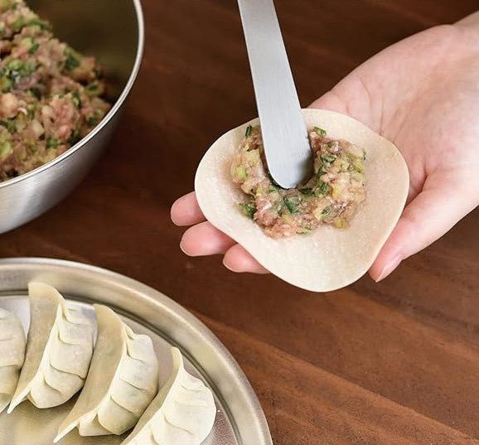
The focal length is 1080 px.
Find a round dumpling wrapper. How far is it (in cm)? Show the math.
Pixel: (326, 241)
Edges: (200, 206), (402, 210)
Size in the image = √((402 - 200)² + (210 - 206)²) = 202 px
Actual size ≈ 8.8 cm
Depth = focal length · actual size / size in the image = 1080 · 8.8 / 202 = 47.0 cm
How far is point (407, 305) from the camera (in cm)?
50.4
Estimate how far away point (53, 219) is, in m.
0.53
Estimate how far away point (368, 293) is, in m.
0.51
